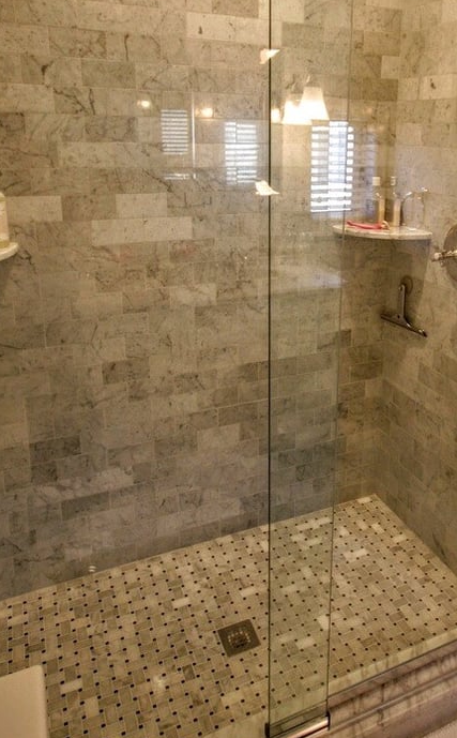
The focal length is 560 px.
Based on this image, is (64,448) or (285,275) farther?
(64,448)

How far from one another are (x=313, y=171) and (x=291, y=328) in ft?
1.63

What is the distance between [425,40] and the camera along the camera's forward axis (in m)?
1.80

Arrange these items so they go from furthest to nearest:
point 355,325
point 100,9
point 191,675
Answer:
1. point 355,325
2. point 191,675
3. point 100,9

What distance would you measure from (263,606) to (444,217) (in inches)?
58.6

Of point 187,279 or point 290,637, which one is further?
point 187,279

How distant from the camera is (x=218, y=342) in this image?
2.08 metres

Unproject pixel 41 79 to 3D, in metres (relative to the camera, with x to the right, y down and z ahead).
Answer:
(-0.55, -0.86, 1.60)

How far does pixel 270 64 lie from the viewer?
1.57m

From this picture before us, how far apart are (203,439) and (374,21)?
5.55 ft

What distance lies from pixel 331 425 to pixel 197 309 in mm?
640

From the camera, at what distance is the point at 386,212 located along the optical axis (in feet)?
6.77

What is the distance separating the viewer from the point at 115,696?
1810 millimetres

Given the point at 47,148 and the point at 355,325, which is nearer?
the point at 47,148

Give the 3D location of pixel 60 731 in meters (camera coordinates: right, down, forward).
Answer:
(-0.43, 0.94, 1.73)

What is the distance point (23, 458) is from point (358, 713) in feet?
4.11

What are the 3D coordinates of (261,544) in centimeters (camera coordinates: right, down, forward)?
(14, 67, 235)

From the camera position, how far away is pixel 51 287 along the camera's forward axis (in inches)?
72.5

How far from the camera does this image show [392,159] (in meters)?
2.03

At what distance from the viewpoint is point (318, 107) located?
1.47 metres

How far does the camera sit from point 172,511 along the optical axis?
7.44 ft

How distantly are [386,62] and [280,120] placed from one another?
0.78 metres

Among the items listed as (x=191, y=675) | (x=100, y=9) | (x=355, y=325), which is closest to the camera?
(x=100, y=9)
